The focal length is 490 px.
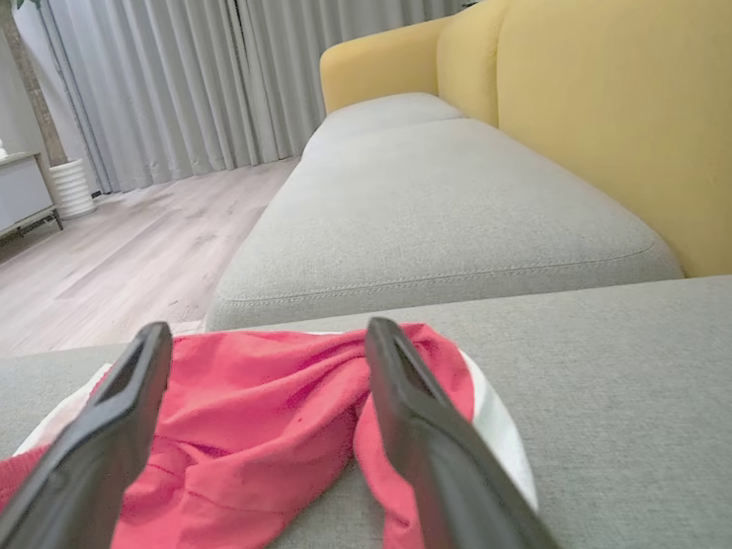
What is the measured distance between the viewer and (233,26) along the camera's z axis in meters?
3.318

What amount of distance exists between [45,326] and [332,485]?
157.6cm

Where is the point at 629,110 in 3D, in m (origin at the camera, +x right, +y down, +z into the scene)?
(0.341, -0.216, 0.729)

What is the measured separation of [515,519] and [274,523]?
0.172 meters

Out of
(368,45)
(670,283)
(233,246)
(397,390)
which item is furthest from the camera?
(368,45)

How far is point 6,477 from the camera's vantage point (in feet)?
0.659

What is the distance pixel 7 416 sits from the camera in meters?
0.330

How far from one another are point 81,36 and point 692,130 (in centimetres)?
393.2

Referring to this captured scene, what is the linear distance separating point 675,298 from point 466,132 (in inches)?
36.46

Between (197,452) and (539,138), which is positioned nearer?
(197,452)

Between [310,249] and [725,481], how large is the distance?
1.621ft

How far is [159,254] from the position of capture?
6.353 ft

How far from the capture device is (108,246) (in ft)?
7.204

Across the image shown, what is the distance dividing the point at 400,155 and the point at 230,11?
2890 mm

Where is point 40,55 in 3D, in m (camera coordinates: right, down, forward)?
(-2.324, -1.601, 3.165)

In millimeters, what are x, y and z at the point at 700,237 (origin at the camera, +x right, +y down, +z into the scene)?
(353, -38, 598)

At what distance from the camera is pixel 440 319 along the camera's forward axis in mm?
411

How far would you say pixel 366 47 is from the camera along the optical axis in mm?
2619

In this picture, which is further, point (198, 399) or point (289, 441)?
point (198, 399)

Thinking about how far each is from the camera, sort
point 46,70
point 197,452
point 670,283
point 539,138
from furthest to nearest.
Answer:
point 46,70
point 539,138
point 670,283
point 197,452

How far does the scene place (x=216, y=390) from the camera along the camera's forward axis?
0.862ft

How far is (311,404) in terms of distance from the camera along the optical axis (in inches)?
9.25

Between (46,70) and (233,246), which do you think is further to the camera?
(46,70)
